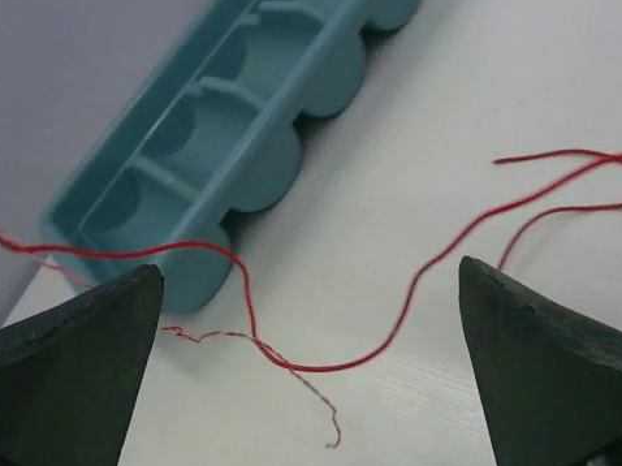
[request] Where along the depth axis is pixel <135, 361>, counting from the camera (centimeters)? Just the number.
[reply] 13.1
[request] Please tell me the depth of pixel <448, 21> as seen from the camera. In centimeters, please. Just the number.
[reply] 52.2
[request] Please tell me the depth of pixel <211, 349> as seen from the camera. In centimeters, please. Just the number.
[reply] 48.6
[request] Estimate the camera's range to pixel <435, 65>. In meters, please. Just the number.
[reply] 0.499
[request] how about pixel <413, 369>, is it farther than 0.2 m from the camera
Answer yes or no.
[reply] yes
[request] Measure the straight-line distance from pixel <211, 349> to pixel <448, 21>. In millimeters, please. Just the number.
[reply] 407
